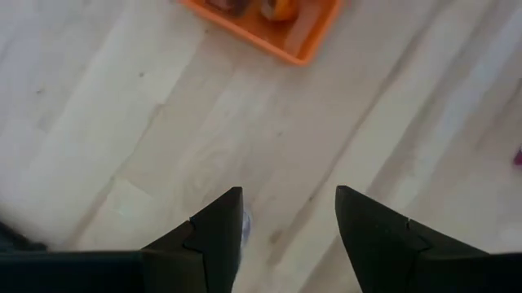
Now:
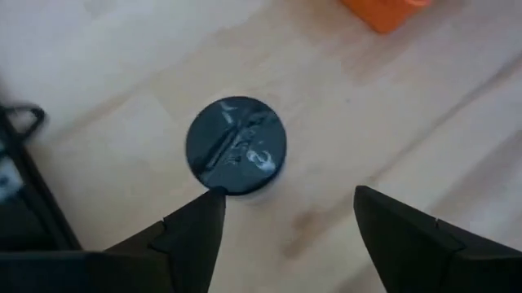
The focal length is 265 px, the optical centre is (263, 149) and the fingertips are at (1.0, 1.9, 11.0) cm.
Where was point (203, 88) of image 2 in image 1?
[164, 163]
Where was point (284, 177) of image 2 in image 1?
[251, 212]
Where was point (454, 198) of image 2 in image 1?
[379, 185]
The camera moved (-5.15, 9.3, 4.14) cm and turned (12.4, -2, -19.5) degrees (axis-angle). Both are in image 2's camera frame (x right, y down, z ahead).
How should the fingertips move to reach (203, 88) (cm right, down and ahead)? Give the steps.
Match in image 1: (164, 163)
Lens distortion: small
With the camera's turn undone = (164, 163) rotated by (-12.4, 2, 19.5) degrees = (164, 187)
Parallax in y = 187 - 88 = 99 px
Pixels from centre = 187 - 149 = 38 px
Depth = (focal length * move down - pixels from centre * move ahead) / parallax = (265 * 9.3 - 38 * 4.14) / 99 = (2464.5 - 157.32) / 99 = 2307.18 / 99 = 23.3 cm
Right of the camera = (x - centre x) * depth / focal length = (203 - 263) * 23.3 / 265 = -5.3 cm
Down from the camera = (y - centre y) * depth / focal length = (88 - 149) * 23.3 / 265 = -5.4 cm
Offset = (right, down, depth) - fingertips = (-5.3, -5.4, 23.3) - (1.0, 1.9, 11.0) = (-6.3, -7.3, 12.3) cm
If I closed now, would that point be between the fingertips? no
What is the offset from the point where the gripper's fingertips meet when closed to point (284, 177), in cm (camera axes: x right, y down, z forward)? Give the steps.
Match in image 1: (251, 212)
Lens distortion: small
With the camera's turn undone = (251, 212) rotated by (-12.4, 2, 19.5) degrees = (228, 269)
Parallax in y = 269 - 177 = 92 px
Pixels from centre = 269 - 149 = 120 px
Depth = (focal length * move down - pixels from centre * move ahead) / parallax = (265 * 9.3 - 120 * 4.14) / 92 = (2464.5 - 496.8) / 92 = 1967.7 / 92 = 21.4 cm
Right of the camera = (x - centre x) * depth / focal length = (284 - 263) * 21.4 / 265 = 1.7 cm
Down from the camera = (y - centre y) * depth / focal length = (177 - 149) * 21.4 / 265 = 2.3 cm
Offset = (right, down, depth) - fingertips = (1.7, 2.3, 21.4) - (1.0, 1.9, 11.0) = (0.7, 0.4, 10.4) cm
If I closed now, would that point be between the fingertips? no
